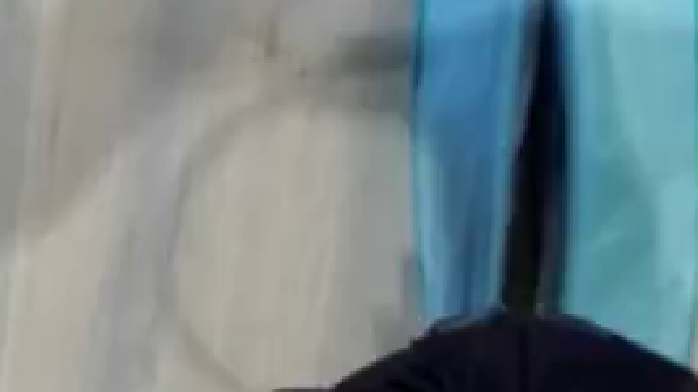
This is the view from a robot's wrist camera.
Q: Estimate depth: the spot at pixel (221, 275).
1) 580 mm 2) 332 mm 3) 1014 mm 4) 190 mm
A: 2
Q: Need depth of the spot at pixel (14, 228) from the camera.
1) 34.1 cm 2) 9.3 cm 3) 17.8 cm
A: 1
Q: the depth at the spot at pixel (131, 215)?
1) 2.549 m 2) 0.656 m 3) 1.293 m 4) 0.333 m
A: 4
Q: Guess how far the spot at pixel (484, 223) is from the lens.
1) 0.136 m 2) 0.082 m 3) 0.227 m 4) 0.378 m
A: 3
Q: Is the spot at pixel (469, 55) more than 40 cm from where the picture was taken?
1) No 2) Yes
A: 1
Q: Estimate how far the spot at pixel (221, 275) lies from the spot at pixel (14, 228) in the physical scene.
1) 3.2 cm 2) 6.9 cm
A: 2
